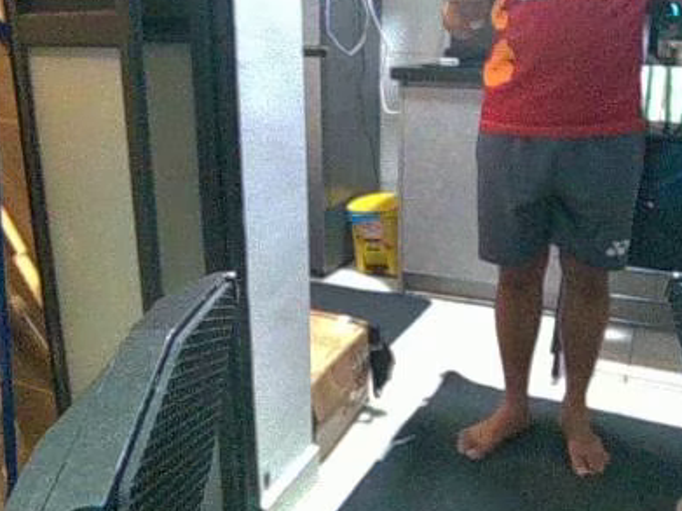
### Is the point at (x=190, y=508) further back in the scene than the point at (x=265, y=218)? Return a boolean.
False

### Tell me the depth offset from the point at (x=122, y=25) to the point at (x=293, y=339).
About 0.383 m.

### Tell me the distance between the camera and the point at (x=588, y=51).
About 1.224 m.

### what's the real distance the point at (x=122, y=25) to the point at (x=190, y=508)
About 0.889 m.

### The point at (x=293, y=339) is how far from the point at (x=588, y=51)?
About 0.737 m.

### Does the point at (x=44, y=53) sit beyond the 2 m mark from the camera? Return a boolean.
False

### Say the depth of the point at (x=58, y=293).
About 1.151 m.

